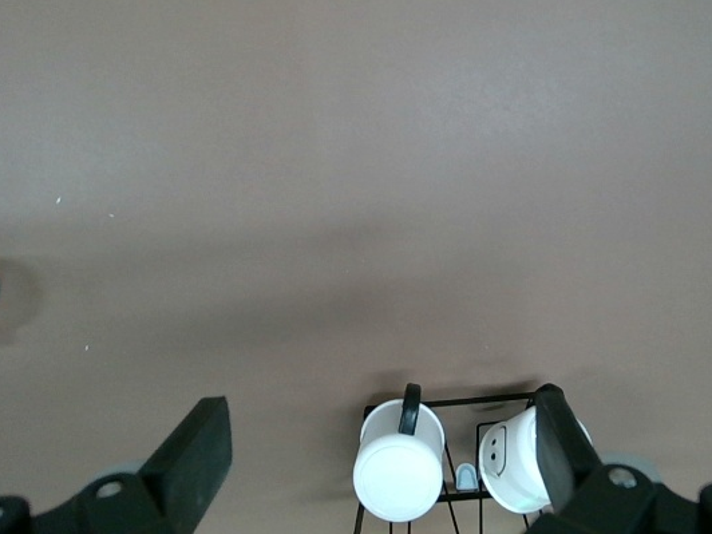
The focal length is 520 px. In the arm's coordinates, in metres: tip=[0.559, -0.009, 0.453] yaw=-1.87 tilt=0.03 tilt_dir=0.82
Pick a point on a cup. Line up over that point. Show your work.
Cup: at (398, 461)
Going straight down, the gripper lands at: (415, 226)
Error right in the image ≈ -0.016 m
Error up in the image ≈ -0.205 m
Image right, in the arm's axes = (cos(yaw), sin(yaw)) = (cos(-1.87), sin(-1.87)) = (-0.295, -0.956)
Image up, in the arm's axes = (-sin(yaw), cos(yaw)) = (0.956, -0.295)
Move = error right × image right + error up × image up = -0.016 × (-0.295, -0.956) + (-0.205) × (0.956, -0.295) = (-0.191, 0.076) m
Goal = tip + move = (0.559, -0.009) + (-0.191, 0.076) = (0.368, 0.067) m
Distance to move = √((-0.191)² + 0.076²) = 0.206 m
Lined up before the move (within 0.02 m)? 0.206 ≥ 0.02, so no
